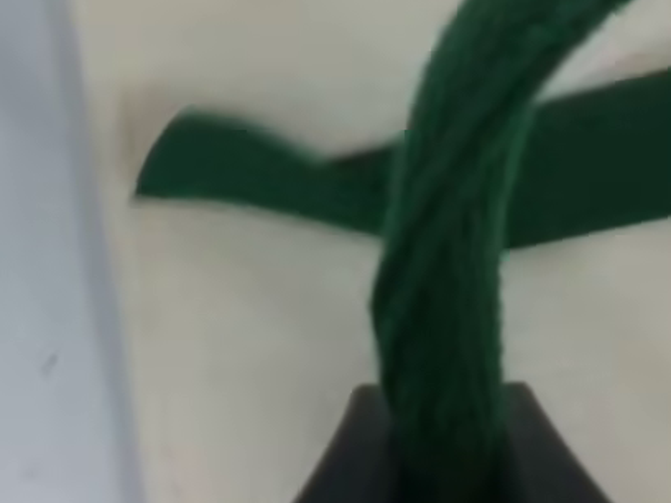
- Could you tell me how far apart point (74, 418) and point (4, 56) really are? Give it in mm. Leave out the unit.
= 112
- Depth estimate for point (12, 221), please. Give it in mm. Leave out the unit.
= 315
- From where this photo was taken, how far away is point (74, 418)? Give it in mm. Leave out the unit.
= 321
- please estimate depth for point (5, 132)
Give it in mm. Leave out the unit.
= 311
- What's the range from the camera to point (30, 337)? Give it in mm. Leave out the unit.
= 319
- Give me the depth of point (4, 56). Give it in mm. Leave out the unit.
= 309
